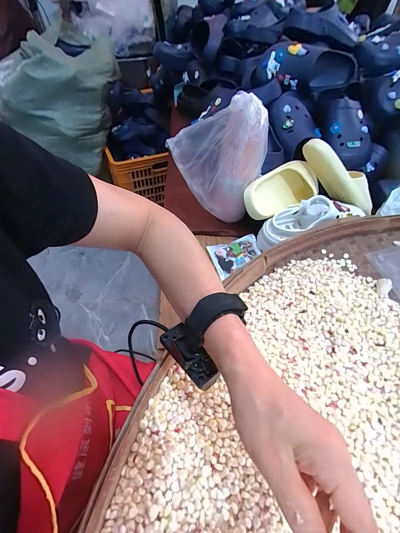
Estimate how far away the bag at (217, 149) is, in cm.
51.8
